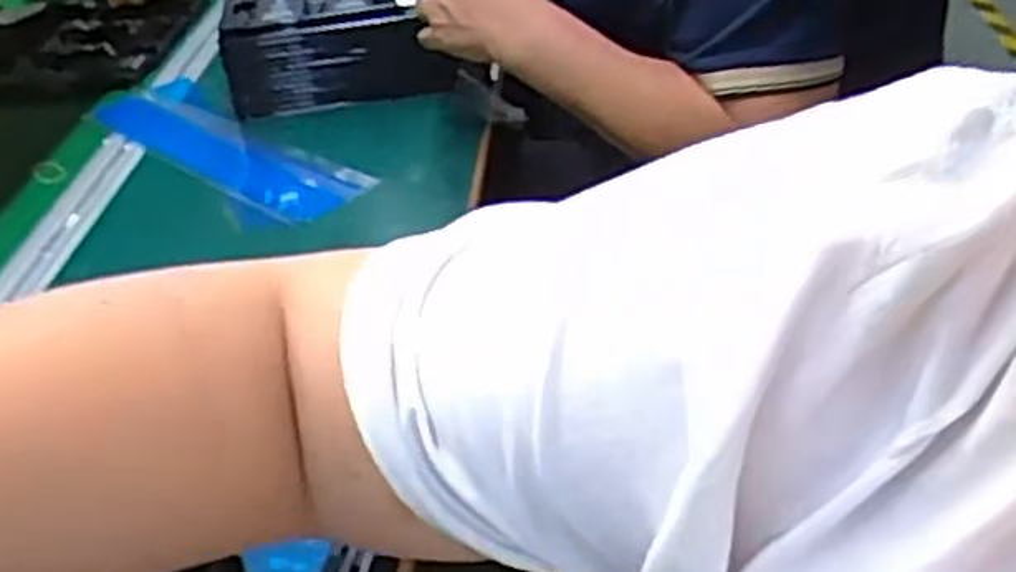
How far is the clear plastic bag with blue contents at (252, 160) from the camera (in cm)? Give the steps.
Opposite edges: (98, 103), (341, 205)
True size ≈ 22.3 cm
Apparent size = √((341 - 98)² + (205 - 103)²) = 264 px
Focal length ≈ 1060 px
Depth = focal length × true size / apparent size = 1060 × 22.3 / 264 = 89.5 cm
